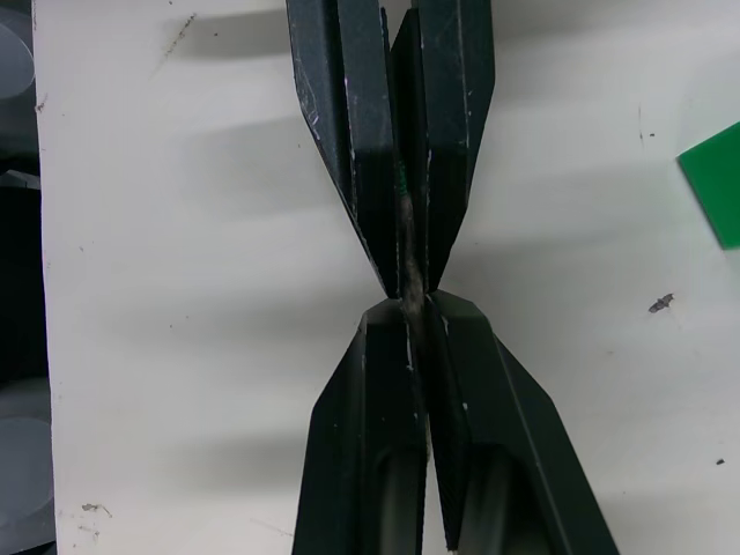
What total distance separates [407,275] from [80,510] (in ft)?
0.349

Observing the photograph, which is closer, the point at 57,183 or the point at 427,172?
the point at 427,172

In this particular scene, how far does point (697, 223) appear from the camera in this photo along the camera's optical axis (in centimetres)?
12.1

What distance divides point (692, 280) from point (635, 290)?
0.051 ft

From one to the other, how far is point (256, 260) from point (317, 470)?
0.072 metres

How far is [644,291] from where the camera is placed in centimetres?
11.9

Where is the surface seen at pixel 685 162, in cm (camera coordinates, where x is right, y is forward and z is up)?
(8.5, 12.0, 3.0)

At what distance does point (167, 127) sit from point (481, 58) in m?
0.091

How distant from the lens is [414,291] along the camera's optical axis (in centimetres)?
9.2

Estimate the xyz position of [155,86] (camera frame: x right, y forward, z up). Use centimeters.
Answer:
(-6.1, 12.7, 5.3)

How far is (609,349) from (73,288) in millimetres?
144

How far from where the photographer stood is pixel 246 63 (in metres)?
0.127

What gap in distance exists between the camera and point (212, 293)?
12.1cm

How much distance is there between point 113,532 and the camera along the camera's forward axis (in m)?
0.116

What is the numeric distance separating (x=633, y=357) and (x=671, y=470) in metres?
0.029

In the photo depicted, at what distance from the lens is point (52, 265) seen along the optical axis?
12.3 cm

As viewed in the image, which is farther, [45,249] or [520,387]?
[45,249]

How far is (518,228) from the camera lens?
121 millimetres

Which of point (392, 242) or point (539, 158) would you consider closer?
point (392, 242)

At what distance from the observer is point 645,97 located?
12.5cm

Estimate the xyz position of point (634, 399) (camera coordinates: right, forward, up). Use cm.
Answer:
(6.8, 11.6, -3.3)
